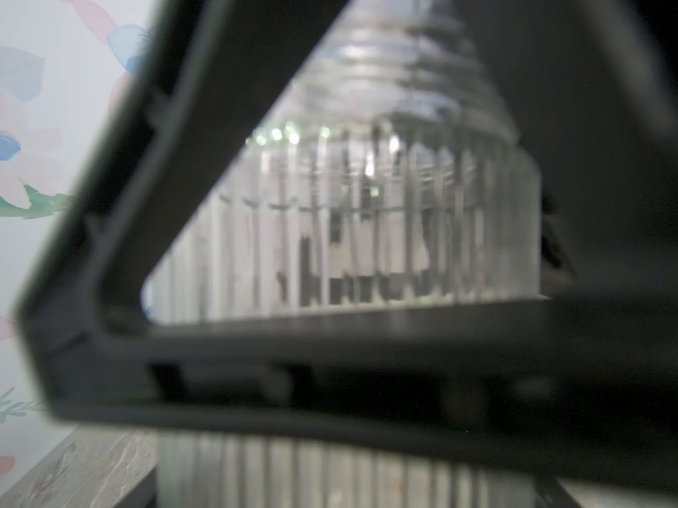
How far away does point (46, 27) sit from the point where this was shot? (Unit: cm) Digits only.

35.2

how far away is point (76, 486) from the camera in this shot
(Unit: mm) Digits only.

358

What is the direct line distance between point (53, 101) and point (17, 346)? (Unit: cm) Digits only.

29.7

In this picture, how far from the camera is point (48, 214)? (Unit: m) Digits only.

0.382

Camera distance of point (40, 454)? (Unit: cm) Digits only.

41.0

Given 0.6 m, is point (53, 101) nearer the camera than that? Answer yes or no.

Yes

